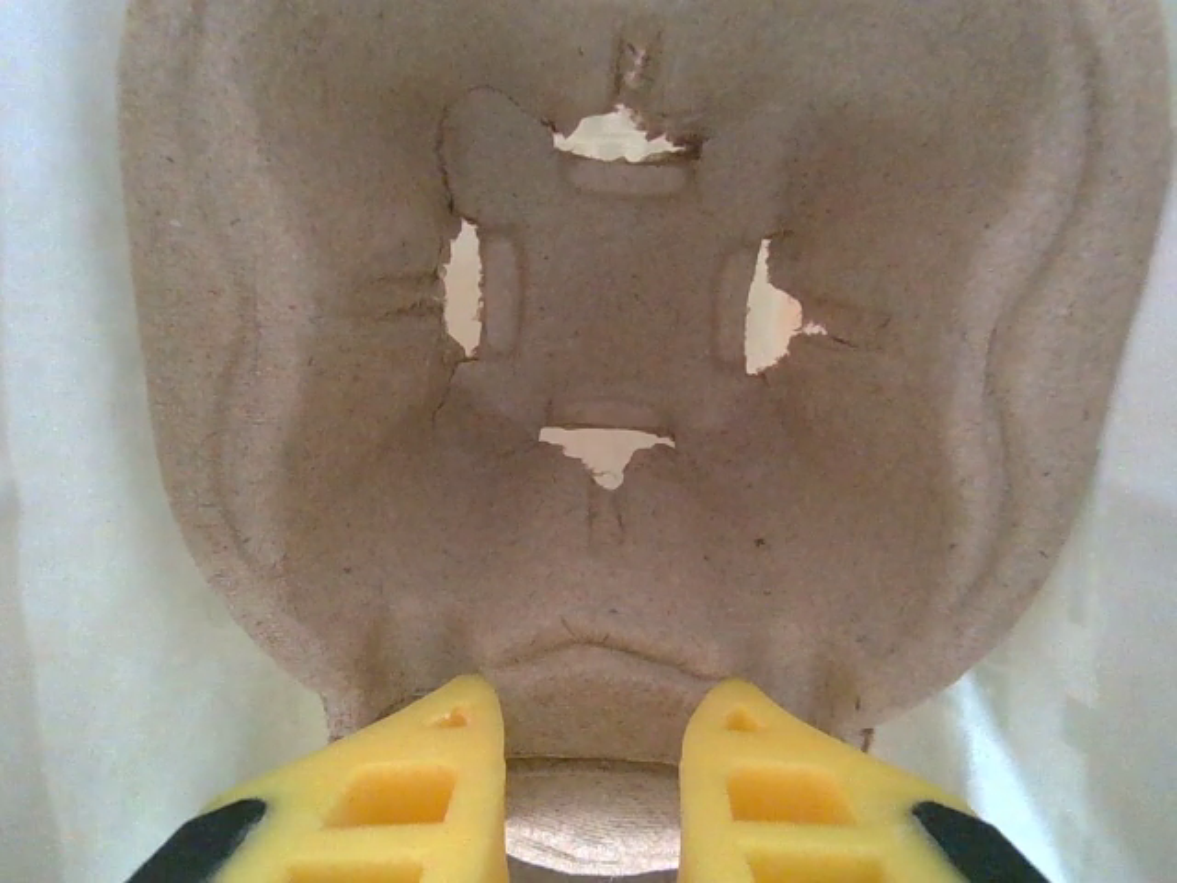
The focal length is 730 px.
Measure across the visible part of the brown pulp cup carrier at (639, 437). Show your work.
Real size ≈ 10.4 cm
Edge pixels: (159, 437), (1098, 437)
Size in pixels = 1098 - 159 = 939 px
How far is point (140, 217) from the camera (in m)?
0.07
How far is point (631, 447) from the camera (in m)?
0.12
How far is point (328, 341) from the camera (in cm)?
8.3
